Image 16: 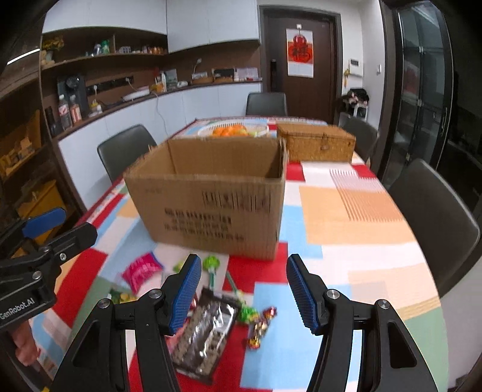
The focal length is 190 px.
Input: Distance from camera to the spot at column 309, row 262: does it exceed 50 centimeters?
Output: no
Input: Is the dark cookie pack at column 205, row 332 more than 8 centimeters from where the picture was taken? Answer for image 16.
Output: yes
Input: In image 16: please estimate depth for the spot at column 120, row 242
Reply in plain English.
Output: It's about 33 centimeters away.
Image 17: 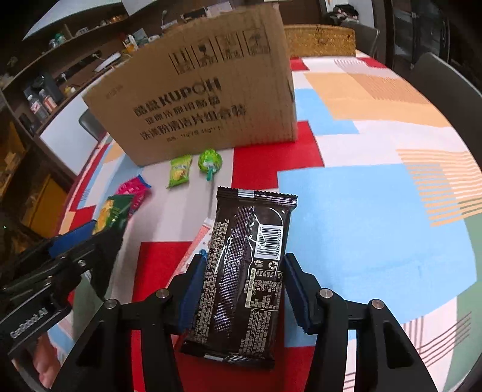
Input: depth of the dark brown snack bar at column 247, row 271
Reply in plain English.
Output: Somewhere near 11 centimeters.
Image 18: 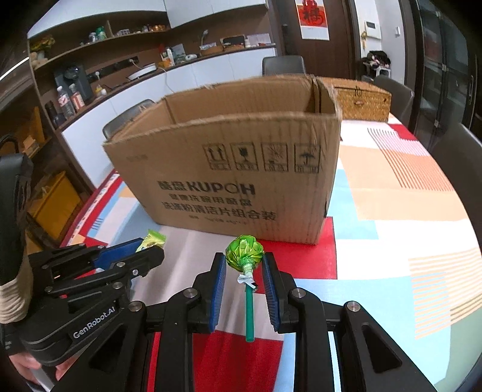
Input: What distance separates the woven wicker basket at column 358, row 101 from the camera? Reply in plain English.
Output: Depth: 36 centimeters.
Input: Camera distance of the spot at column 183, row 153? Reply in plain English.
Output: Somewhere near 14 centimeters.
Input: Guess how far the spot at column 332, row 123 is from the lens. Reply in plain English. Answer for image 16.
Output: Depth: 207 centimeters.
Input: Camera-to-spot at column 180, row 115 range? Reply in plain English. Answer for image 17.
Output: 17 centimeters or so.
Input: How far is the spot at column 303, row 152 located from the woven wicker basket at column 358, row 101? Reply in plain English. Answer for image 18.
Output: That's roughly 43 centimeters.
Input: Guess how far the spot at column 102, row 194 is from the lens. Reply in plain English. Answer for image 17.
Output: About 26 centimeters.
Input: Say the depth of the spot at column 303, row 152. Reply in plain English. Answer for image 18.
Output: Its depth is about 11 centimeters.
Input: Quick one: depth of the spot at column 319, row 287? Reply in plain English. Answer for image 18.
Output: About 17 centimeters.
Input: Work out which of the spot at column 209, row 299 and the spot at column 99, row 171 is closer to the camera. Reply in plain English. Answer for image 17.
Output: I'd say the spot at column 209, row 299.
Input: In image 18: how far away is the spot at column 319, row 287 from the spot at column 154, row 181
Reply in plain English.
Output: About 20 centimeters, straight-line.
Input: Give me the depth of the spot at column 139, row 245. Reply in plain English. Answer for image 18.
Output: Looks like 16 centimeters.
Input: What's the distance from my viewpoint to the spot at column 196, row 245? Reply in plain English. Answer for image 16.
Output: Around 30 centimeters.
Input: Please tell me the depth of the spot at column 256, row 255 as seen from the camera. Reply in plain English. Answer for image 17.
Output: Approximately 12 centimeters.
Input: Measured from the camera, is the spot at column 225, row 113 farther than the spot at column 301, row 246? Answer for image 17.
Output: yes
